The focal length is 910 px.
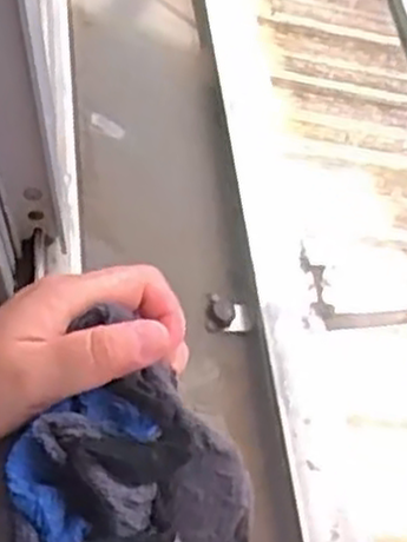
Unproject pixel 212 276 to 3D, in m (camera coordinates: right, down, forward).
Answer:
(0.005, 0.003, 0.532)

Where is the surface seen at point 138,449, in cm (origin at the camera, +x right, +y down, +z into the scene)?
(-2.4, 6.6, 34.0)

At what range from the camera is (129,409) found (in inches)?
13.63

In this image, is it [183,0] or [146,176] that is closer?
[146,176]

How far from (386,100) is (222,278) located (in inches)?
66.17

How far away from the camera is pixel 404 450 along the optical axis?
1656 millimetres

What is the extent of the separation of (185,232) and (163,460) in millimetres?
217

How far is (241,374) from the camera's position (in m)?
0.51

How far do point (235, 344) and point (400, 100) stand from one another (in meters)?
1.73

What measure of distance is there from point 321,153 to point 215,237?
1471mm

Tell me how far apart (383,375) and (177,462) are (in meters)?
1.42

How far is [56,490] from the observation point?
13.15 inches

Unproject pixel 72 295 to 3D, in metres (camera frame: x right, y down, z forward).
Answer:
(-0.053, 0.010, 0.365)

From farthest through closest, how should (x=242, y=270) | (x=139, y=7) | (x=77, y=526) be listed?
(x=139, y=7), (x=242, y=270), (x=77, y=526)

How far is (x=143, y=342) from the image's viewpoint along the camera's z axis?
13.59 inches

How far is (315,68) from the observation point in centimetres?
208.9

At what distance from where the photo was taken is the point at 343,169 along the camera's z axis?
1.98 metres

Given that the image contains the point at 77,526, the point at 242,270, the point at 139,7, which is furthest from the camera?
the point at 139,7

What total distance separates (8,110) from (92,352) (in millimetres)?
107

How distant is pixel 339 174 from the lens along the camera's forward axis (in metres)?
1.96

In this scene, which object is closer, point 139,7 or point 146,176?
point 146,176

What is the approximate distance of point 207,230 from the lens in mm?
548
